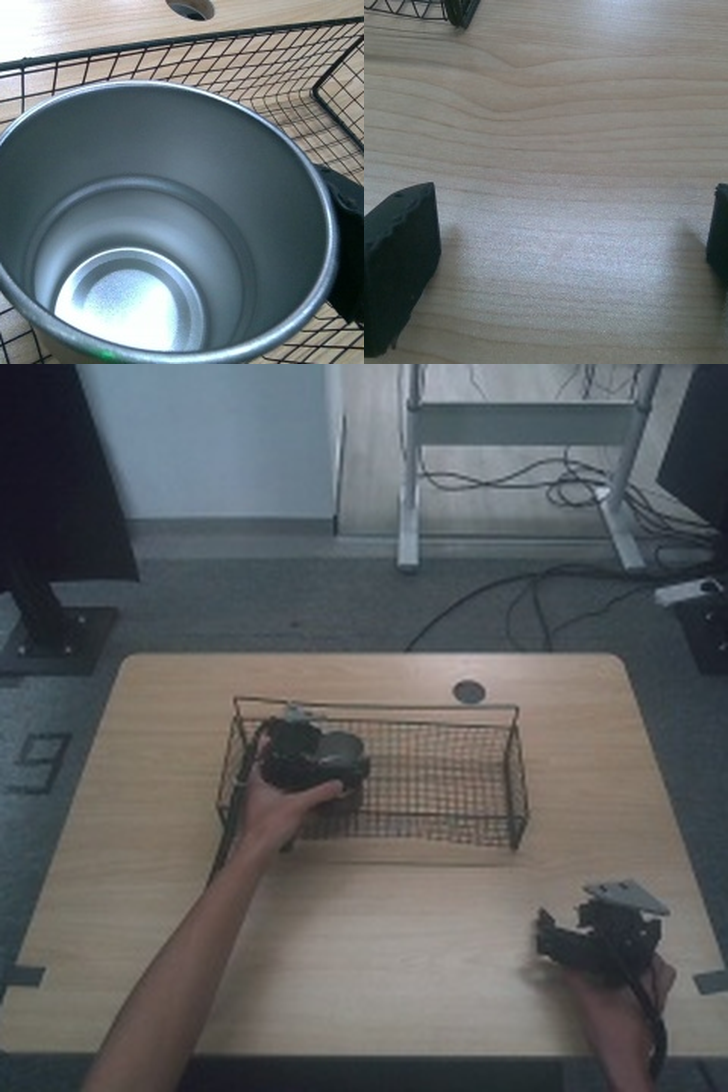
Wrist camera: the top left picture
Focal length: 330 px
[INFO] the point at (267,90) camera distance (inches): 11
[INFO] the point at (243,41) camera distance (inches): 12
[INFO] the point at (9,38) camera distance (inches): 9
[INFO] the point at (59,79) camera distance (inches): 9
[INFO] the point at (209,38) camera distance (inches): 6
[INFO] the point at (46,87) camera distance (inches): 8
